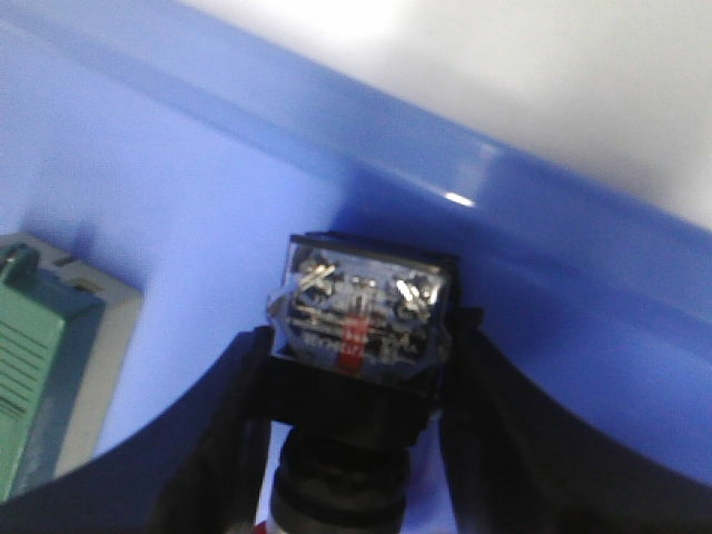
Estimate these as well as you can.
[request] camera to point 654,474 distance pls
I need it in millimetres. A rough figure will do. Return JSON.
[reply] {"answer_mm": 66}
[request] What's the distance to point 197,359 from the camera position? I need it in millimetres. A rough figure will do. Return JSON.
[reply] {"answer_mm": 153}
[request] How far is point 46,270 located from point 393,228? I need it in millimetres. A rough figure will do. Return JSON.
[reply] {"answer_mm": 90}
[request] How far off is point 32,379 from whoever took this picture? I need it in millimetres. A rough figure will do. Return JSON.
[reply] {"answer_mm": 131}
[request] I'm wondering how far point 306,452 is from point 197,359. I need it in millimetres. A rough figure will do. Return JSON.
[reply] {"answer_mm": 56}
